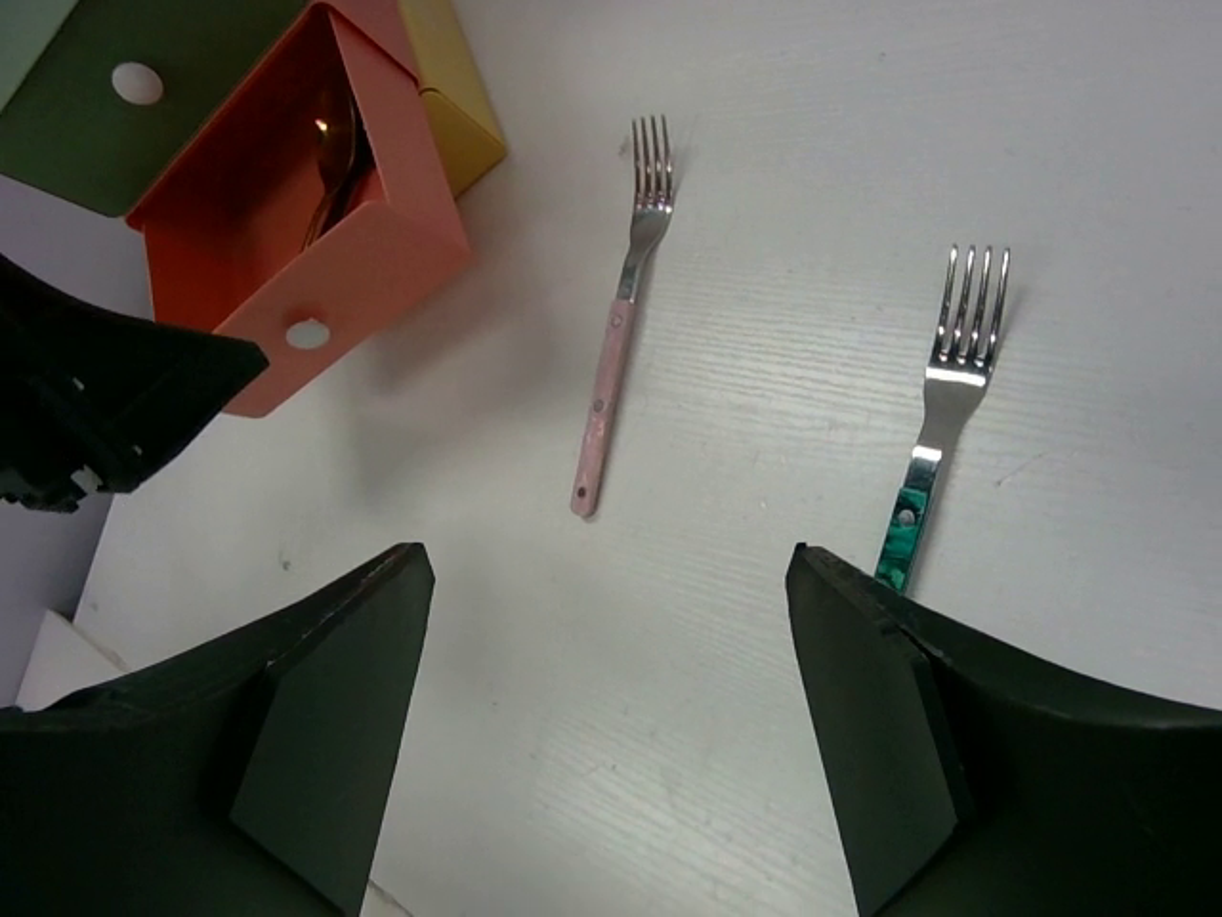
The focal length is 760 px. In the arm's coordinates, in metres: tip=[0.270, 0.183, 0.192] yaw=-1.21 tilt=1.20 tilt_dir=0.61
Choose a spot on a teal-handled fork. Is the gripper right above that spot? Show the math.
Teal-handled fork: at (957, 371)
Spot straight below the gripper: (865, 616)
Error right in the picture ≈ 0.046 m
Error up in the picture ≈ 0.095 m
Picture right, in the arm's axes = (cos(yaw), sin(yaw)) = (cos(-1.21), sin(-1.21)) = (0.353, -0.936)
Picture up, in the arm's axes = (-sin(yaw), cos(yaw)) = (0.936, 0.353)
Move = error right × picture right + error up × picture up = 0.046 × (0.353, -0.936) + 0.095 × (0.936, 0.353) = (0.105, -0.010) m
Target = tip + move = (0.270, 0.183) + (0.105, -0.010) = (0.375, 0.173) m
Distance to move = √(0.105² + (-0.010)²) = 0.105 m
Lined up (within 0.02 m)? 0.105 ≥ 0.02, so no
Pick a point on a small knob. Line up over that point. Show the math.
Small knob: at (138, 85)
Spot straight below the gripper: (865, 616)
Error right in the picture ≈ -0.277 m
Error up in the picture ≈ 0.255 m
Picture right, in the arm's axes = (cos(yaw), sin(yaw)) = (cos(-1.21), sin(-1.21)) = (0.353, -0.936)
Picture up, in the arm's axes = (-sin(yaw), cos(yaw)) = (0.936, 0.353)
Move = error right × picture right + error up × picture up = -0.277 × (0.353, -0.936) + 0.255 × (0.936, 0.353) = (0.141, 0.349) m
Target = tip + move = (0.270, 0.183) + (0.141, 0.349) = (0.411, 0.532) m
Distance to move = √(0.141² + 0.349²) = 0.376 m
Lined up already (within 0.02 m)? 0.376 ≥ 0.02, so no
